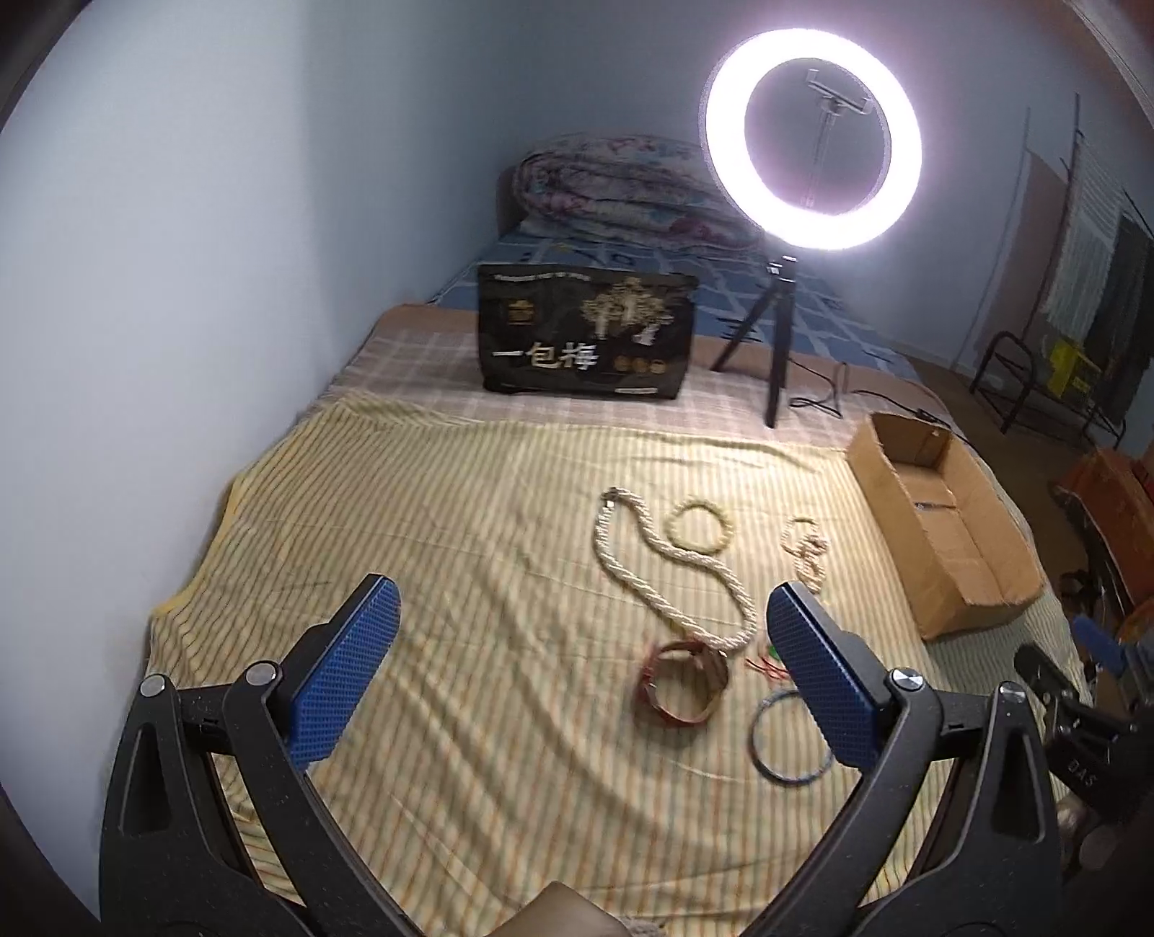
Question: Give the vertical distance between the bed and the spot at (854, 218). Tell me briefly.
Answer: Relative to the bed, the height of the spot at (854, 218) is 25.3 centimetres.

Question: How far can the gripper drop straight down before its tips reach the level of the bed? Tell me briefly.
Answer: To bring its tips level with the bed, the hand must descend 16.4 centimetres.

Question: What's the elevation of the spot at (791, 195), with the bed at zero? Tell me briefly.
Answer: Relative to the bed, the height of the spot at (791, 195) is 25.4 centimetres.

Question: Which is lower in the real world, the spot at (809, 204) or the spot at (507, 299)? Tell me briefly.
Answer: Of the spot at (809, 204) and the spot at (507, 299), the spot at (507, 299) is lower.

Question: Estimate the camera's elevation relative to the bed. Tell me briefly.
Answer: The lens's height over the bed is 27.7 centimetres.

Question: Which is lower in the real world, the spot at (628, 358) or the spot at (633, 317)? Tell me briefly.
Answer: The one that's lower is the spot at (628, 358).

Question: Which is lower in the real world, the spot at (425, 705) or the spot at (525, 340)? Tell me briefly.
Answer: Of the spot at (425, 705) and the spot at (525, 340), the spot at (425, 705) is lower.

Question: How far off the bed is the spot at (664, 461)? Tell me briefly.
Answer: Relative to the bed, the height of the spot at (664, 461) is 0.0 centimetres.

